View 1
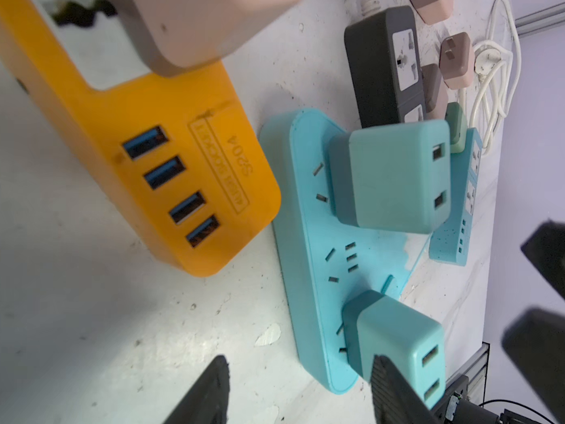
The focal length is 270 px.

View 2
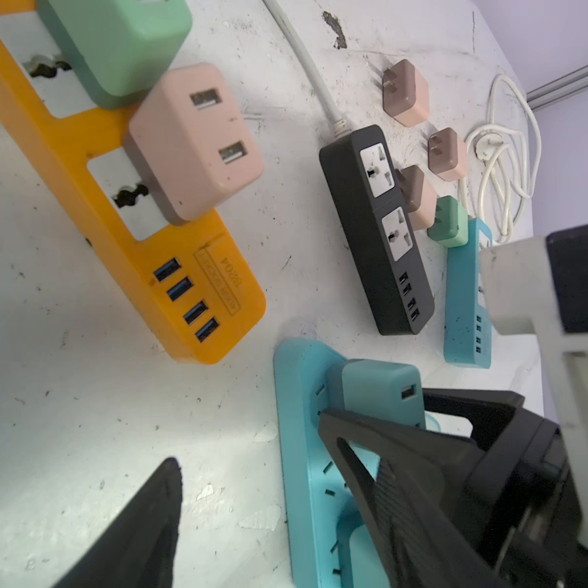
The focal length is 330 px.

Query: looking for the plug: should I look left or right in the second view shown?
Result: Left.
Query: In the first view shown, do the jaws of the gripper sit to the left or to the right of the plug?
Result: Left.
